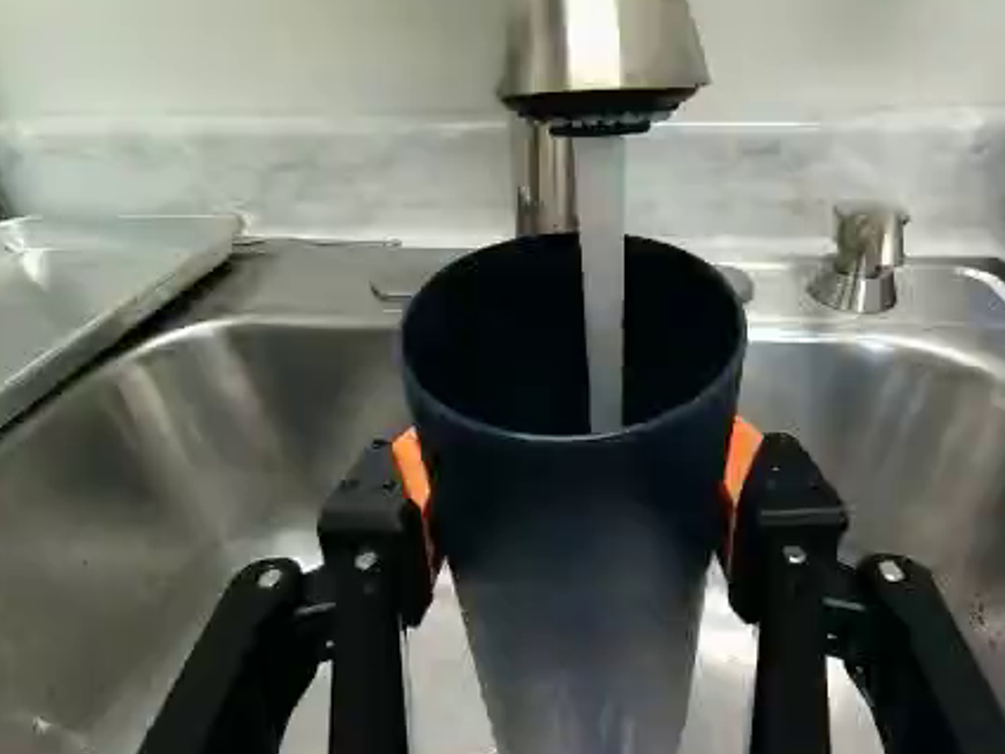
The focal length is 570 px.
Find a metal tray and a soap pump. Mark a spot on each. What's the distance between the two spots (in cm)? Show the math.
Metal tray: pixel (22, 315), depth ≈ 38.7 cm
Soap pump: pixel (861, 254), depth ≈ 34.7 cm
Offset in the image plane ≈ 56.2 cm
Depth offset = 38.7 − 34.7 = 4.0 cm
Straight-line distance = √(offset in the image plane² + depth offset²) = √(56.2² + 4.0²) = 56.3 cm
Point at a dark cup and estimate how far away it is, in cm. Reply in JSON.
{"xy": [566, 599], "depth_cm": 11.2}
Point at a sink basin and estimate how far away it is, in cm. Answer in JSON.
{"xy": [932, 504], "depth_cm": 33.5}
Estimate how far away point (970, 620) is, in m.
0.329
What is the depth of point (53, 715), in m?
0.299
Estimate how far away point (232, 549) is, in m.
0.413
